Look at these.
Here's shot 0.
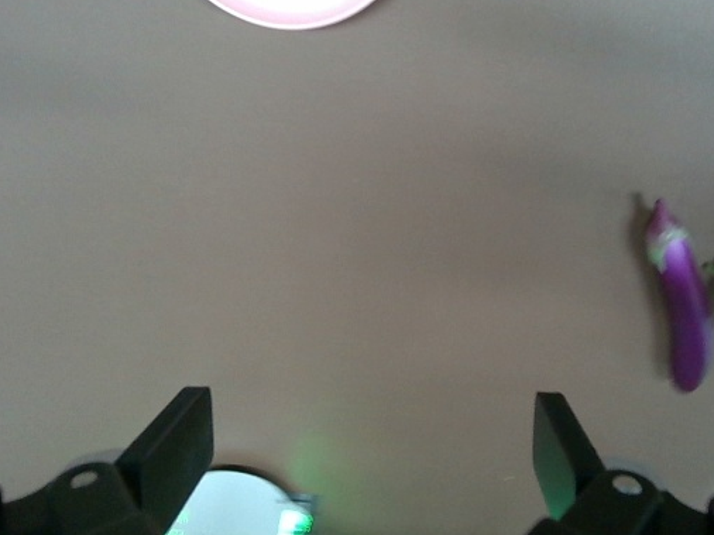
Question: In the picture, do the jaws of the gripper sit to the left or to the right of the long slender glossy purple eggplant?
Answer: Left

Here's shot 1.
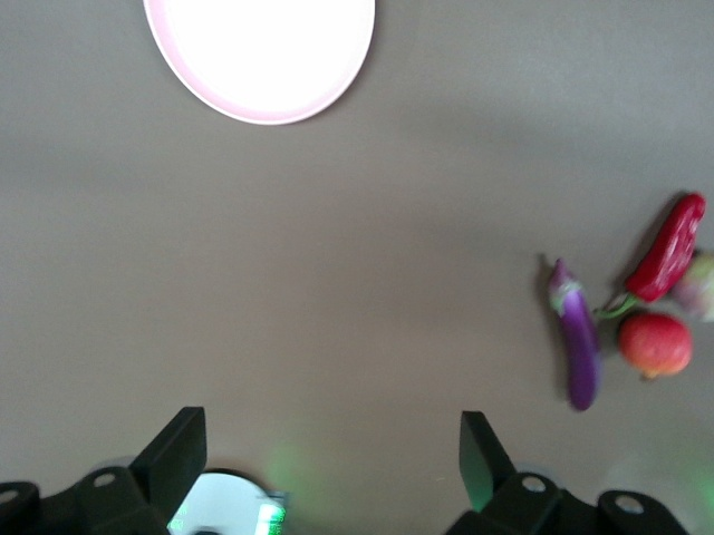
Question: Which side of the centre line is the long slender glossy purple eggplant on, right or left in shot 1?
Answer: Right

